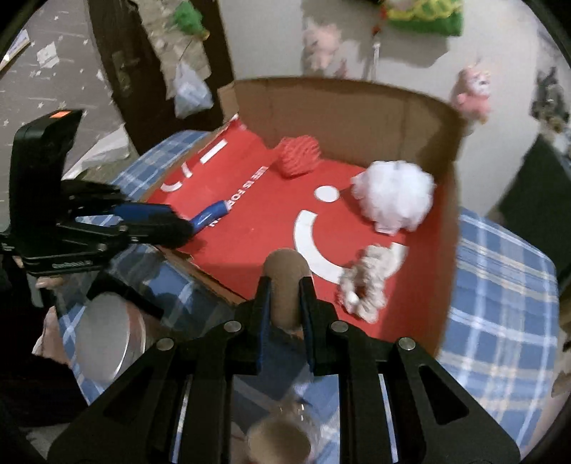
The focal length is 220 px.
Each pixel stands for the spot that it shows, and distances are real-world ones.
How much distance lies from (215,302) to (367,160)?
281 mm

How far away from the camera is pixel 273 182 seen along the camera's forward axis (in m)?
0.323

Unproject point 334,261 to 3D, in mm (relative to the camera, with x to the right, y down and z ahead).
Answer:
(54, 36, 227)

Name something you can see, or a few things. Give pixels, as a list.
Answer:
- pale knotted scrunchie (363,285)

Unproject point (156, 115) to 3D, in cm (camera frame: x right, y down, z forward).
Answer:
(-66.4, -58.8, 90.5)

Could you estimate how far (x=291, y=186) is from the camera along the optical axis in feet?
1.022

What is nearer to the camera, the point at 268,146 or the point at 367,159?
the point at 367,159

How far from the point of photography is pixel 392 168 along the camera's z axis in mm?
218

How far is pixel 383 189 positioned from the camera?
214 millimetres

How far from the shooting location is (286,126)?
336 millimetres

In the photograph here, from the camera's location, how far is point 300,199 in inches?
11.50

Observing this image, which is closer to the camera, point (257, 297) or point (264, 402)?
point (257, 297)

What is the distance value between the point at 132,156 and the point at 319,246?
3.399 ft

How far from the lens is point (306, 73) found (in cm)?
100.2

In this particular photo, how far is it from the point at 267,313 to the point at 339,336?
0.120ft

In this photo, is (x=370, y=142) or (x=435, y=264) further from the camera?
(x=370, y=142)

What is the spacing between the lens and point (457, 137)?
0.184 metres

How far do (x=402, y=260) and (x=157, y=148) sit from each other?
2.030 feet
